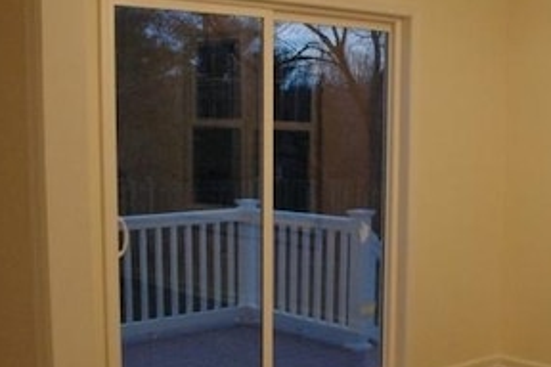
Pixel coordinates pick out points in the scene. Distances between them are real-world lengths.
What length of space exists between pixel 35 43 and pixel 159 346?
227cm

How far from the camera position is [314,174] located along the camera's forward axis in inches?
181

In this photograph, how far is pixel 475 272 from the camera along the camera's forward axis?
5189 mm

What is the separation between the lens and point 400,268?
191 inches

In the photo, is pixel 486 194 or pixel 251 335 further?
pixel 486 194

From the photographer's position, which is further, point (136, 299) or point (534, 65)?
point (534, 65)

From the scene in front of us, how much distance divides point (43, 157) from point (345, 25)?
2696mm

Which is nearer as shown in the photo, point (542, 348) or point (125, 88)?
point (125, 88)

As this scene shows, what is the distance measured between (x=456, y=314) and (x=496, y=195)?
752mm

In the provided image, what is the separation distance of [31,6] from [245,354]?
2.54 meters

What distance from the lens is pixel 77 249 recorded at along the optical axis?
2.26 meters

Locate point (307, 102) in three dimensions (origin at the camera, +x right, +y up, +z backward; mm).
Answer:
(160, 403, -4526)

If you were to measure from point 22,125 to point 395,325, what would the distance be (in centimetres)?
304

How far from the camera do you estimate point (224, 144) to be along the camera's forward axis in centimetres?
420

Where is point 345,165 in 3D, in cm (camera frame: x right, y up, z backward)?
(37, 9, -475)

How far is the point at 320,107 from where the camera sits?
181 inches

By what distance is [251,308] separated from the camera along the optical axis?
4.38 m

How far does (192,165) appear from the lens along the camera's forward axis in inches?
162

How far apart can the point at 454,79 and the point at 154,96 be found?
1.83 meters

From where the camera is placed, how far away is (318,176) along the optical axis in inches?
182

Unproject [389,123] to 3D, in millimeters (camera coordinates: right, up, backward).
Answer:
(614, 323, -4852)
